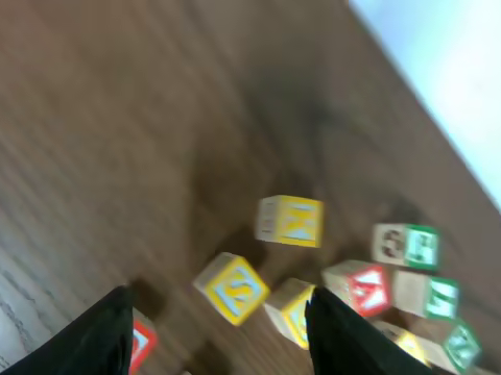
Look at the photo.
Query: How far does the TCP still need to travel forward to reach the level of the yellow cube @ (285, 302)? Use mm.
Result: 91 mm
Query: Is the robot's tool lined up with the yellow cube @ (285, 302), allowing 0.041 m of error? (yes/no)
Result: No
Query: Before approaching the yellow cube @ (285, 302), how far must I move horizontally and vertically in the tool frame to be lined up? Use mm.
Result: Right by 44 mm, down by 88 mm
